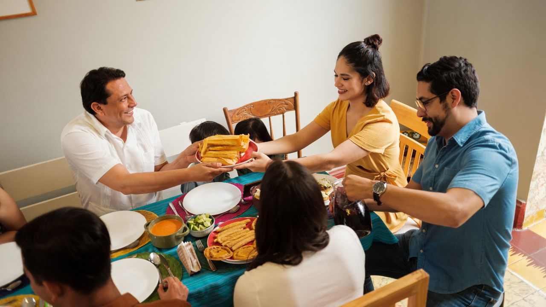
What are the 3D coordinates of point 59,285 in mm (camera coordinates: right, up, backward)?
(-615, -379, -1021)

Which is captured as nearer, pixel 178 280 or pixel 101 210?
pixel 178 280

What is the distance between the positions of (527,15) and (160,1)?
2663 mm

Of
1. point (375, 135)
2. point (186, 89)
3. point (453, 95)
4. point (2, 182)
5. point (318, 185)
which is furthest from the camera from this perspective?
point (186, 89)

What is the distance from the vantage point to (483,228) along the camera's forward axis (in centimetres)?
141

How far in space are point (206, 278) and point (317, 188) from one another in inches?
21.9

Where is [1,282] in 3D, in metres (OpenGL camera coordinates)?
(-1.00, -0.47, -1.31)

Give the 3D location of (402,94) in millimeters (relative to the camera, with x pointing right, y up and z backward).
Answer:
(1410, 646, -3881)

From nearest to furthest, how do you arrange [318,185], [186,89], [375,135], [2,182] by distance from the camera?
[318,185] < [375,135] < [2,182] < [186,89]

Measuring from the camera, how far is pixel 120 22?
2.61m

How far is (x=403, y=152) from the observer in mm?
2377

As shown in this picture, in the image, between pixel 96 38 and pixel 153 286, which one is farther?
pixel 96 38

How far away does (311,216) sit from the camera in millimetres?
1128

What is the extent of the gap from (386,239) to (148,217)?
112cm

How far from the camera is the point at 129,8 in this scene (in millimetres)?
2604

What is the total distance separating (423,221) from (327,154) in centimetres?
60

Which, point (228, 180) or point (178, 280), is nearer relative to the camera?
point (178, 280)

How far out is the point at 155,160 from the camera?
2.39 m

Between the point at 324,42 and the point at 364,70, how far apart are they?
1505 millimetres

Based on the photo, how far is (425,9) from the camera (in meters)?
3.51

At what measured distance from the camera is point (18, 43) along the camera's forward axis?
93.8 inches

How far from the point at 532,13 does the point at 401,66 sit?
1.34 m

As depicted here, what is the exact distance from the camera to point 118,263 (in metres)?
1.38
